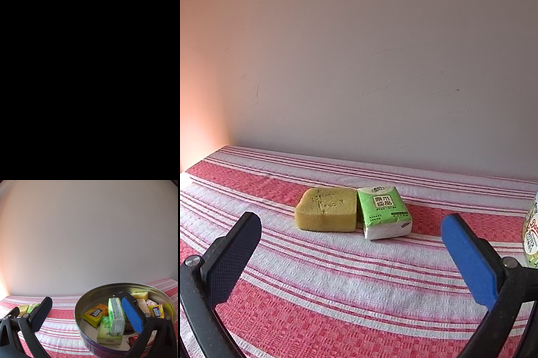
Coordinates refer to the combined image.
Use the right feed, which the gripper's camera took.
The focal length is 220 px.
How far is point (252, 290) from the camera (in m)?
0.150
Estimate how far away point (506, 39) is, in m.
0.236
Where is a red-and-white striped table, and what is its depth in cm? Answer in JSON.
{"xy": [313, 316], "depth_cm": 13.4}
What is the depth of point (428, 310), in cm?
13.4
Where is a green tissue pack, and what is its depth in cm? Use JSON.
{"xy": [384, 216], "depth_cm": 21.0}
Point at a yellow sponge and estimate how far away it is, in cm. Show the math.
Pixel: (326, 209)
Opposite edges: (294, 208), (357, 210)
Span in pixels = √((357 − 294)² + (210 − 208)²) = 63 px
Actual span ≈ 6.7 cm
Distance = focal length × actual span ÷ span in pixels = 220 × 6.7 ÷ 63 = 23.4 cm
